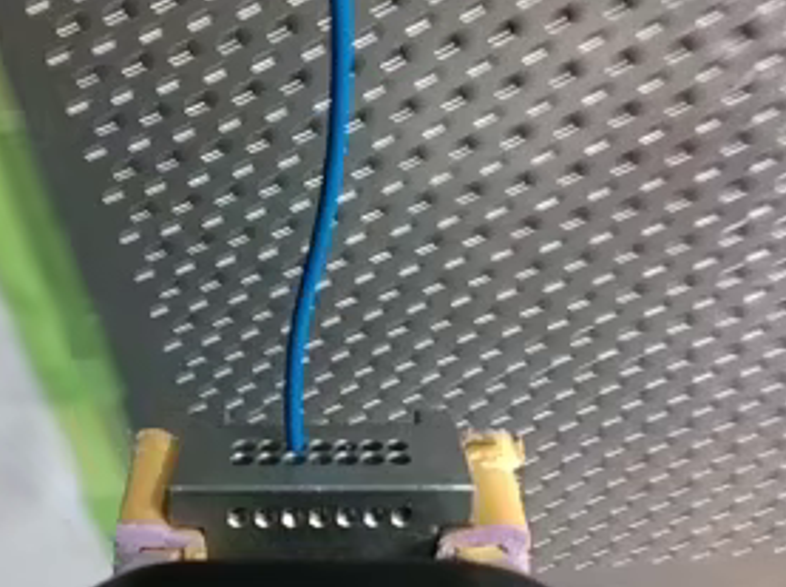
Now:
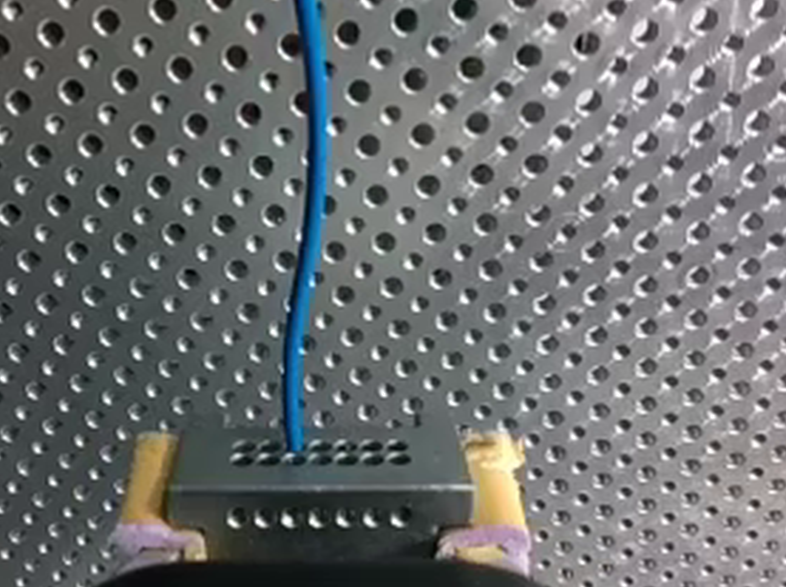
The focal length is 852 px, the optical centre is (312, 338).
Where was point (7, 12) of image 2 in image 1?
out of view
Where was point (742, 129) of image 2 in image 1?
out of view
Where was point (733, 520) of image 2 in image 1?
out of view
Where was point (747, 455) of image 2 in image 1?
out of view
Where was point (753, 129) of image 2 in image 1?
out of view
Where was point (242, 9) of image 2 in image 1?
out of view
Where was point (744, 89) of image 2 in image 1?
out of view
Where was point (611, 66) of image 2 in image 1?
out of view
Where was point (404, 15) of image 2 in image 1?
out of view
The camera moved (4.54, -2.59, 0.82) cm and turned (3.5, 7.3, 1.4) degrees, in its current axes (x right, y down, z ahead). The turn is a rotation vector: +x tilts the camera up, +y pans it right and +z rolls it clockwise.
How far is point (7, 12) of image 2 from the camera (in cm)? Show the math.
Match in image 1: out of view, so can't triangulate
Depth by eye: about 29.2 cm
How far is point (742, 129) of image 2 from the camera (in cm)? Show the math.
Match in image 1: out of view, so can't triangulate
Depth by eye: about 31.3 cm
